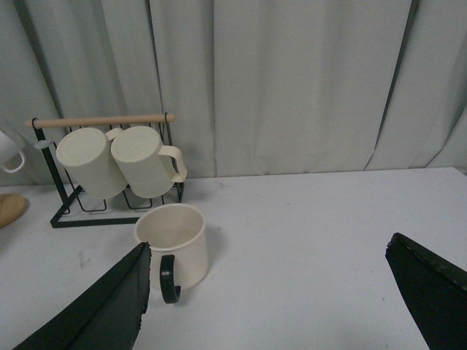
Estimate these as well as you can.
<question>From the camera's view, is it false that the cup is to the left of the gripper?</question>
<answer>no</answer>
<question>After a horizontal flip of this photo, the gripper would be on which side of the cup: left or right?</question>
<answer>left</answer>
